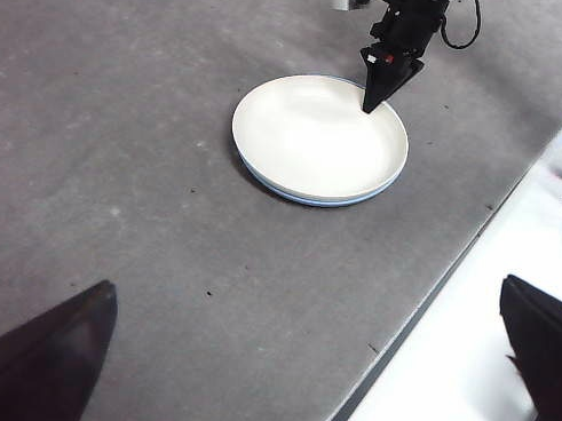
What distance separates the thin blue plate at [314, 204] from the camera? A rough figure will do.
Approximately 56 cm
